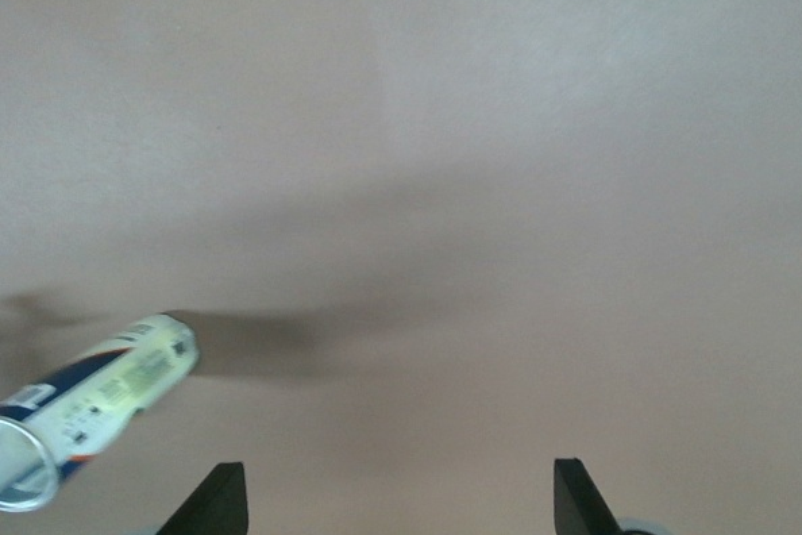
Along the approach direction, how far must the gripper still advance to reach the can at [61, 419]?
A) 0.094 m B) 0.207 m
B) 0.207 m

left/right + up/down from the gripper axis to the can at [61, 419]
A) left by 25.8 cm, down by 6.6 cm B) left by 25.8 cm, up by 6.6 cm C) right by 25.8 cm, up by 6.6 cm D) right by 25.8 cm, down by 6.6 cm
A) left by 25.8 cm, down by 6.6 cm

